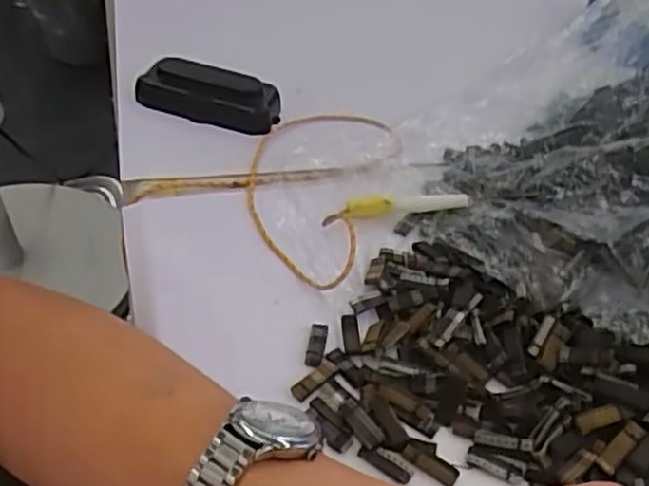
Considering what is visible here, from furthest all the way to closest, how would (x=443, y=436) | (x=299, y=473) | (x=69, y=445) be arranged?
(x=443, y=436), (x=69, y=445), (x=299, y=473)

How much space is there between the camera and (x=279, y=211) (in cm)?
48.9

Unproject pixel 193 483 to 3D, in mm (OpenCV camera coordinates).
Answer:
(-50, 93, 268)

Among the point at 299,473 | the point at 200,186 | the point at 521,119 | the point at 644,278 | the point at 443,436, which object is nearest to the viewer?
the point at 299,473

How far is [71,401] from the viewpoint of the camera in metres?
0.312

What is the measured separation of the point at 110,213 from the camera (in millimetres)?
886

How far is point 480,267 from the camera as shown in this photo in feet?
1.444

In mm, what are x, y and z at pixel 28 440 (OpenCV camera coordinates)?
(-135, 91, 320)

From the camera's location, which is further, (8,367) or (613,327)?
(613,327)

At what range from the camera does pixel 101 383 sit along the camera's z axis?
1.016 feet

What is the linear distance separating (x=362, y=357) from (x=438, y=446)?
0.064 m

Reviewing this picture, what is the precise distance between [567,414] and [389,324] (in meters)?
0.108

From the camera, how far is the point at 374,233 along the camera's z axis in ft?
1.548

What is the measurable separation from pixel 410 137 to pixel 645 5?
0.184 m

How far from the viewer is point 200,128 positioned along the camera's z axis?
1.839 ft

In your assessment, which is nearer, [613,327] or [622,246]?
[613,327]

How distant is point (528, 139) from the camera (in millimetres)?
530

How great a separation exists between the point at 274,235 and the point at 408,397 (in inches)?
6.18

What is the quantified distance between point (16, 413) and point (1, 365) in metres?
0.023

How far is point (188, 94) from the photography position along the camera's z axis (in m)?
0.547

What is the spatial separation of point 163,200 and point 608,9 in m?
0.336

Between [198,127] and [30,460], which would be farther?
[198,127]

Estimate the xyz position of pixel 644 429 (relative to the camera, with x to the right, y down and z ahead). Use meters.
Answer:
(0.157, 0.092, 0.341)
